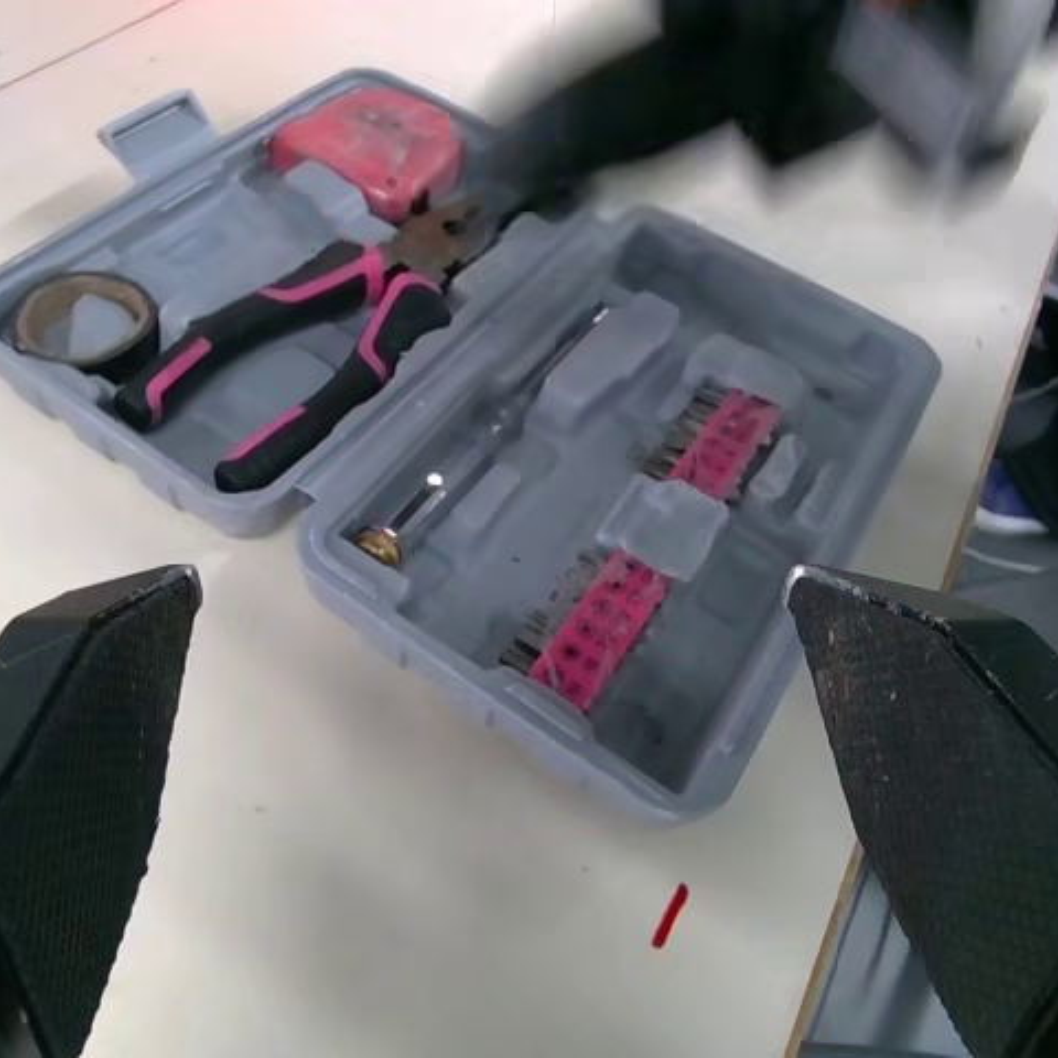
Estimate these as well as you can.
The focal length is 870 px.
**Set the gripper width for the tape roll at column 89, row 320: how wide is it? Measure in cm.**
4.3 centimetres

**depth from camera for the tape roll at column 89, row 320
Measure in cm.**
26.3 centimetres

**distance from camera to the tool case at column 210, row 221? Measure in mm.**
298 millimetres

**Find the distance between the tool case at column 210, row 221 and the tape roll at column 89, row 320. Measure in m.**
0.062 metres

